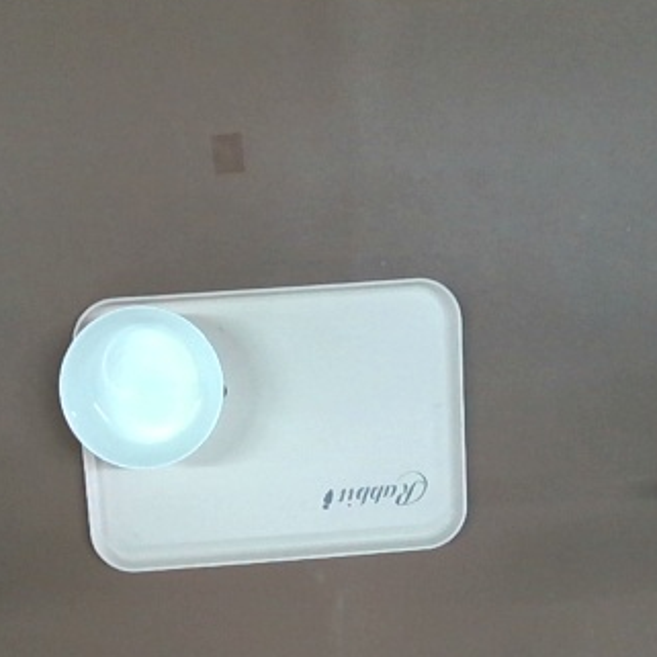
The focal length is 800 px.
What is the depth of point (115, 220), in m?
0.613
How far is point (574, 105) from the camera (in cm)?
61.4
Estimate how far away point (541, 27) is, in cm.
60.6
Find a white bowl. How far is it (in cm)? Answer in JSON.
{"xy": [142, 389], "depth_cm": 61.3}
